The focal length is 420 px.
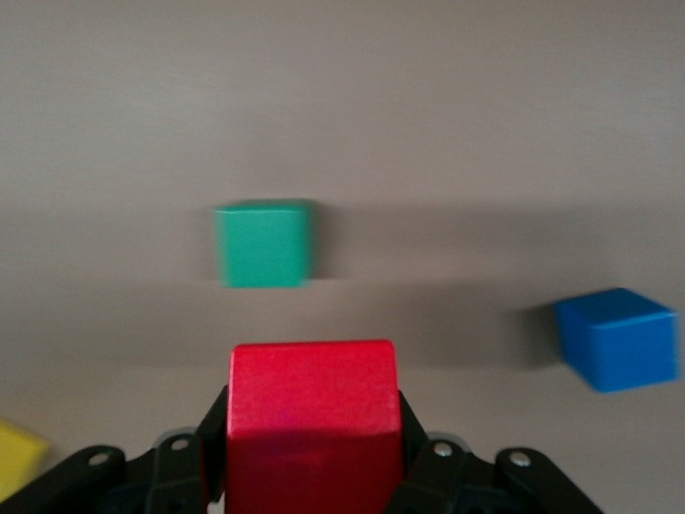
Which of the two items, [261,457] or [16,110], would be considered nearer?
[261,457]

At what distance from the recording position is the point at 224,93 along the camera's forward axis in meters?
0.267

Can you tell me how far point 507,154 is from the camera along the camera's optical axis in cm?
27.3

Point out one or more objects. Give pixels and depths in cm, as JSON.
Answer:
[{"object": "yellow cube", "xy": [18, 455], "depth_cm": 31.7}, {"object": "blue cube", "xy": [620, 337], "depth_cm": 24.8}, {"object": "red block", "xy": [311, 425], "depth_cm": 11.9}, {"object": "green cube", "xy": [264, 244], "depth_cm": 23.1}]

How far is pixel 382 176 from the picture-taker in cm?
27.7

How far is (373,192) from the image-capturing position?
280 millimetres

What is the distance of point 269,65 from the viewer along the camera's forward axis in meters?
0.263

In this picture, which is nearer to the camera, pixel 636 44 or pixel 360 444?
pixel 360 444

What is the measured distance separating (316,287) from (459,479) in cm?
20.1

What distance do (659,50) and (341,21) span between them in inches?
7.87

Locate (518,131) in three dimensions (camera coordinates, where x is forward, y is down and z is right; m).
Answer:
(0.269, -0.083, 0.113)

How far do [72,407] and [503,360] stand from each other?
332mm

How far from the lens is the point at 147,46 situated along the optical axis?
0.262 metres

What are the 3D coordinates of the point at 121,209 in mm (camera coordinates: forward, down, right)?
(284, -34, -155)

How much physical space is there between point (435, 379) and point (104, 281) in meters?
0.252

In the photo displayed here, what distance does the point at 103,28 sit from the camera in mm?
260

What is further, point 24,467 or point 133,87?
point 24,467

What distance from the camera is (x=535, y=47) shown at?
0.258 metres
